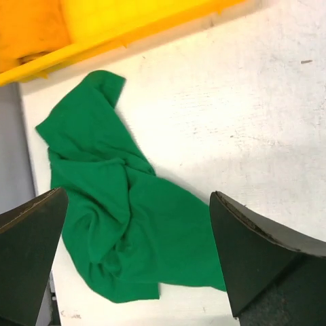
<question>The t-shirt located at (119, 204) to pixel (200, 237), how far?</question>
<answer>0.117 m.</answer>
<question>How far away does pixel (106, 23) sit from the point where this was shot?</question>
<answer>0.363 m.</answer>
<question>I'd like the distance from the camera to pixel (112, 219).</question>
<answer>0.367 m.</answer>
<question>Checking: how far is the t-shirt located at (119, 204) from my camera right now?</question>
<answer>0.363 m.</answer>
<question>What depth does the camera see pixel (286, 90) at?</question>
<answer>0.340 m.</answer>
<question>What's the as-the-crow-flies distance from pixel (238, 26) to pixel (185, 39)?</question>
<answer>0.067 m.</answer>
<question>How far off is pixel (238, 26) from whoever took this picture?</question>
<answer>0.343 m.</answer>
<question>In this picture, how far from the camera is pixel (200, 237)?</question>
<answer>0.360 m.</answer>
